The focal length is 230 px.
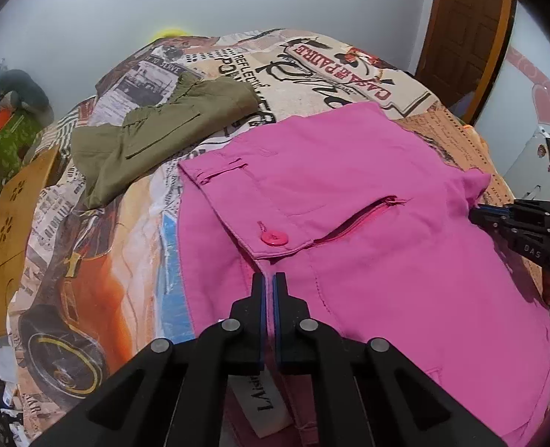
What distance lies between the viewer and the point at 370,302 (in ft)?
0.406

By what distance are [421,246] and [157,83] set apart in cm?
56.9

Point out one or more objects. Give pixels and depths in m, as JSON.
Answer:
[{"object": "bright pink cotton pants", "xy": [360, 221], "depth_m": 0.162}]

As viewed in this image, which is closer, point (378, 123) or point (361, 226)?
point (361, 226)

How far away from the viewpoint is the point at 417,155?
0.231 m

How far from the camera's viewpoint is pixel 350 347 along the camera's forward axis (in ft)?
0.235

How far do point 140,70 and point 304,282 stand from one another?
1.966 ft

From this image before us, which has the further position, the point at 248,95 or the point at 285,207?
the point at 248,95

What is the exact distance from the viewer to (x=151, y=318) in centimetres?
12.9

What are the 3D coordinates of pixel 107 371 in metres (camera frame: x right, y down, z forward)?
(-0.150, 0.135, 0.131)

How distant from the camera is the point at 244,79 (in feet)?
1.348

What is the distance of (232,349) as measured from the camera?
2.78 inches

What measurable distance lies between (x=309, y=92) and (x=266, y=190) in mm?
235

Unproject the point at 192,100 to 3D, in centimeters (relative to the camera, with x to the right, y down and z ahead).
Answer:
(-12.5, -18.8, 29.6)

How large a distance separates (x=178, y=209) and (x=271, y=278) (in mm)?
94

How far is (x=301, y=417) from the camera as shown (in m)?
0.081

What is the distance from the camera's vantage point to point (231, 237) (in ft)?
0.487

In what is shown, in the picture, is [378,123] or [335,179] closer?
[335,179]
